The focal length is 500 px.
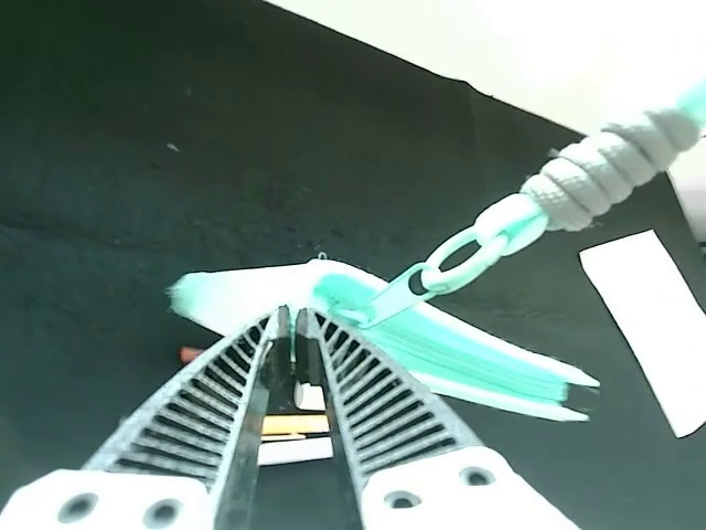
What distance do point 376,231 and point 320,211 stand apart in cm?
5.2

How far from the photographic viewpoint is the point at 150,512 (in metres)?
0.069

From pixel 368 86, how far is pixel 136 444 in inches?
17.90

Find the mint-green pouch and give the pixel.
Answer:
(463,358)

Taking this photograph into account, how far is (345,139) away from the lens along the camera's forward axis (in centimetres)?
46.3

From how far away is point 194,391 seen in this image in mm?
96

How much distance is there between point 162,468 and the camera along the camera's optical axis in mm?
81

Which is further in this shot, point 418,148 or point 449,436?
point 418,148

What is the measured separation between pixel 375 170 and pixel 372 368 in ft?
1.184

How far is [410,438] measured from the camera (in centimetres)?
8.6

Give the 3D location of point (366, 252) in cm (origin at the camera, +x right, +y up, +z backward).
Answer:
(2.1, 0.5, -41.6)

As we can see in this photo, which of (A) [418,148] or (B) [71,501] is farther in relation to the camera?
(A) [418,148]

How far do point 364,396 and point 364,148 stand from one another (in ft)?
1.265

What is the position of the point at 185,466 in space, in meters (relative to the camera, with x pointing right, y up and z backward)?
(-0.026, -0.034, -0.083)

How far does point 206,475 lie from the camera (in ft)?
0.268

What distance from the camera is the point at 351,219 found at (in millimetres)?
429

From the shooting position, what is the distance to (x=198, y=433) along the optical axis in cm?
8.9
